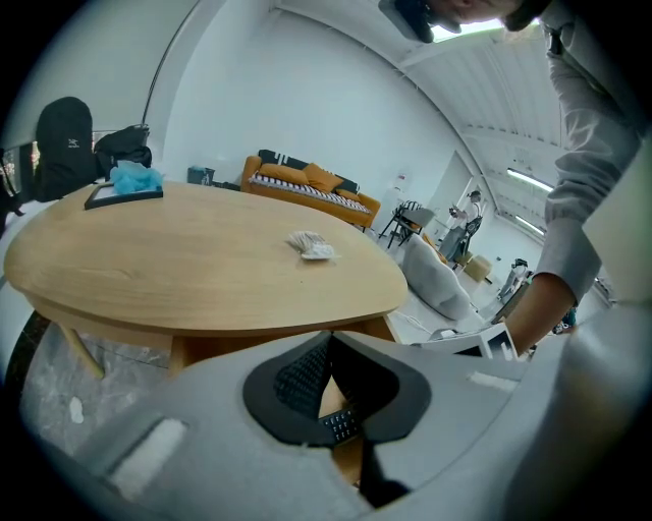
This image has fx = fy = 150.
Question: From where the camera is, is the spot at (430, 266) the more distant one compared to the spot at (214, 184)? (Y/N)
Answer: N

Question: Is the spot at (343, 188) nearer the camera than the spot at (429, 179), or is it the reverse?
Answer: Out of the spot at (343, 188) and the spot at (429, 179), closest to the camera is the spot at (343, 188).

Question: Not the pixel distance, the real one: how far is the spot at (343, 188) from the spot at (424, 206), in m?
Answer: distance from the spot at (343, 188) to the spot at (424, 206) is roughly 2.04 meters

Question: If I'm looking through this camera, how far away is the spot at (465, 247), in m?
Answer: The spot at (465, 247) sits 2.85 meters from the camera.

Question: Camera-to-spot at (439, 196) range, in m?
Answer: The distance from the camera to the spot at (439, 196) is 2.99 meters.

